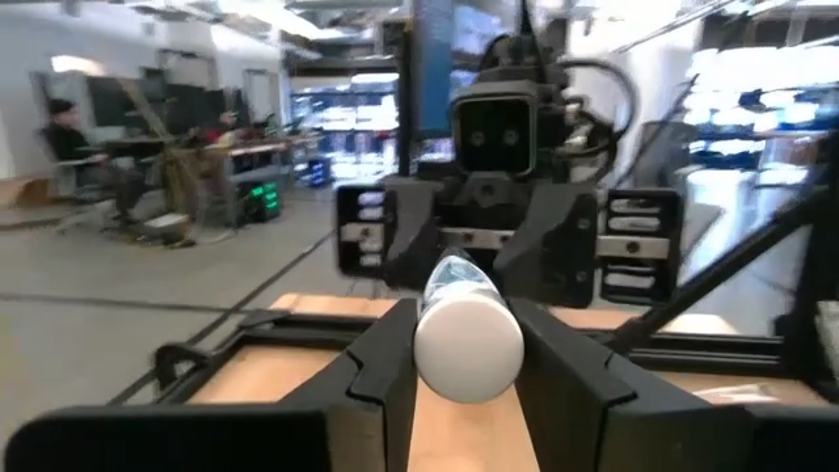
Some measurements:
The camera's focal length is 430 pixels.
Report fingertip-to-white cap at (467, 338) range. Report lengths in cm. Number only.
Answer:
2.5
